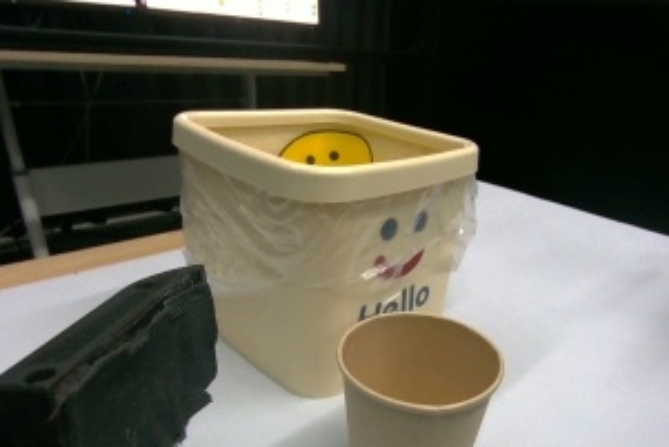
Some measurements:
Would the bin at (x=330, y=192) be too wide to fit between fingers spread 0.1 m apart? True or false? True.
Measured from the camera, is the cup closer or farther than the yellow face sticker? Closer.
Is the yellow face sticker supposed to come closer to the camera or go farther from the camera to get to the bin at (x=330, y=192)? Closer.
